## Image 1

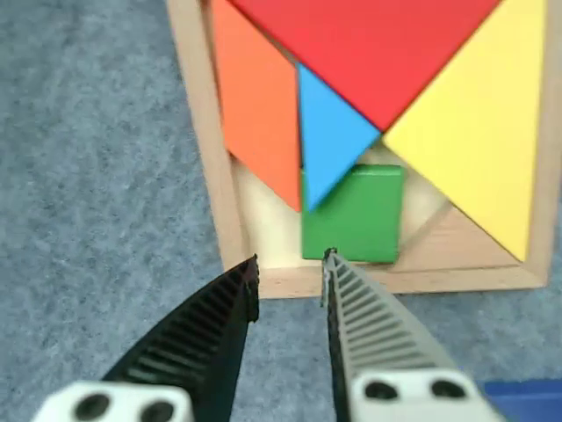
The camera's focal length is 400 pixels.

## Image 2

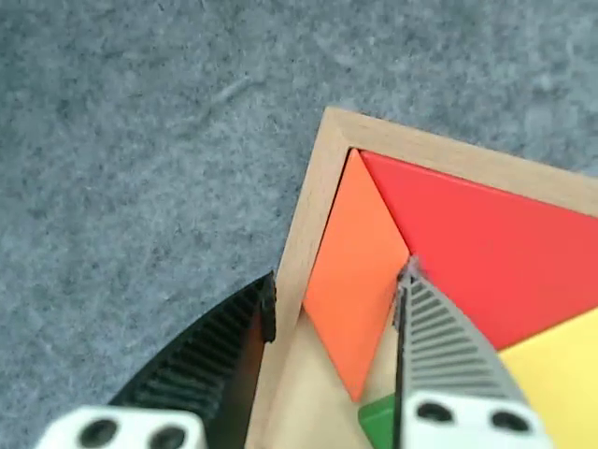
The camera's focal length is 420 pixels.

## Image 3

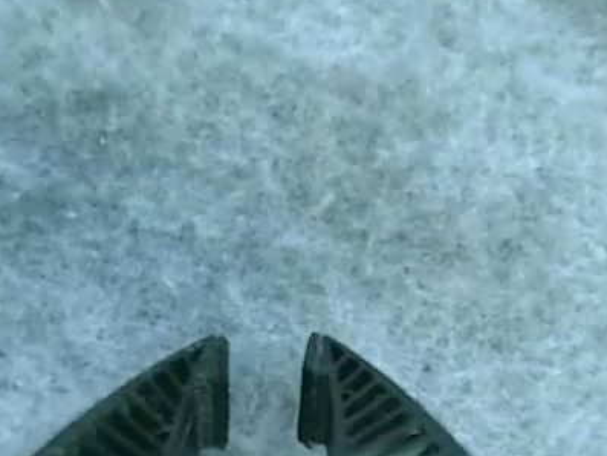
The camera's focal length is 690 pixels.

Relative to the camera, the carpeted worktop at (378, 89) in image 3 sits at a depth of 5.0 inches.
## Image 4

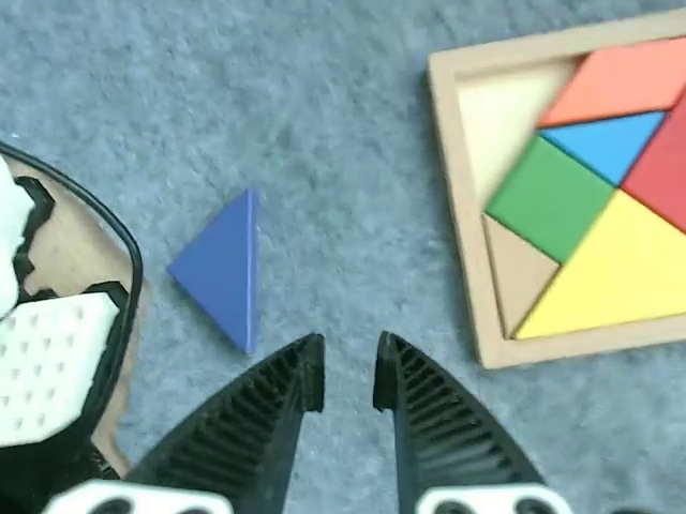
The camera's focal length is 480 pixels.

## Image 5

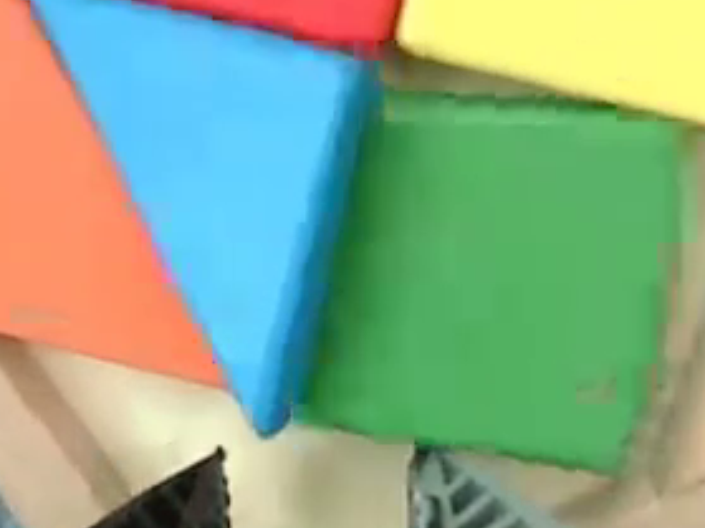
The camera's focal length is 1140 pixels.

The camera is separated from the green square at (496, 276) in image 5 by 4.3 inches.
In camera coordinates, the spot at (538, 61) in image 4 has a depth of 7.2 inches.
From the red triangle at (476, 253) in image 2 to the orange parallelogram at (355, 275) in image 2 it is 1.4 inches.
